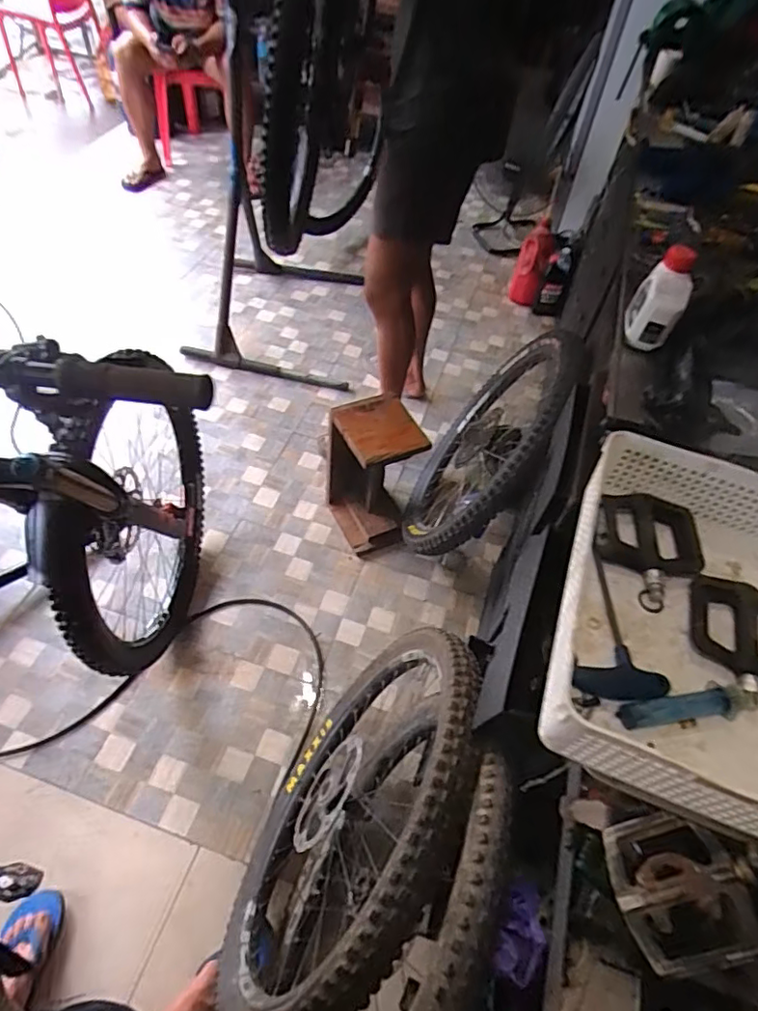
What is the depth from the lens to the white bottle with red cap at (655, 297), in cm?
92.3
